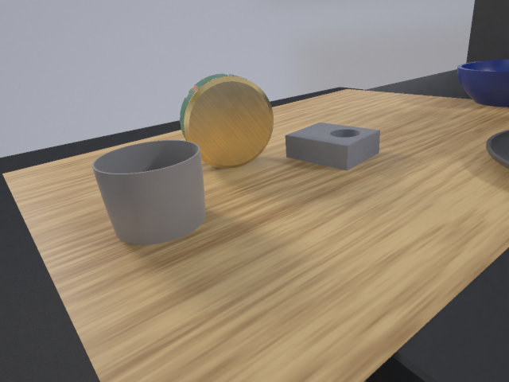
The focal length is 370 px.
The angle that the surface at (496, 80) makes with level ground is 73°.
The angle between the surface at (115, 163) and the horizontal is 88°.
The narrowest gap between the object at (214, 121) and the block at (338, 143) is 1.5 centimeters.
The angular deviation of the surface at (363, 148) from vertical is 0°.
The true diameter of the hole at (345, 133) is 2.8 centimeters.
